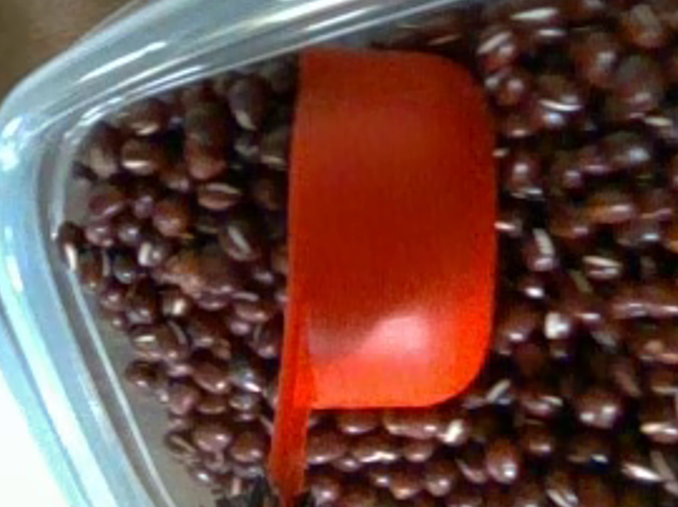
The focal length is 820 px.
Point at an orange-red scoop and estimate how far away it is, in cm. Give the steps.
Position in the image: (390, 202)
Edges: (290, 278), (491, 291)
Size in pixels = √((491 - 290)² + (291 - 278)²) = 201 px
Physical size ≈ 2.6 cm
Distance = focal length · physical size / size in pixels = 820 · 2.6 / 201 = 10.6 cm
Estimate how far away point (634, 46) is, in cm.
9.1
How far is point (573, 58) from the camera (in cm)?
9.5
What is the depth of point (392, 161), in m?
0.102
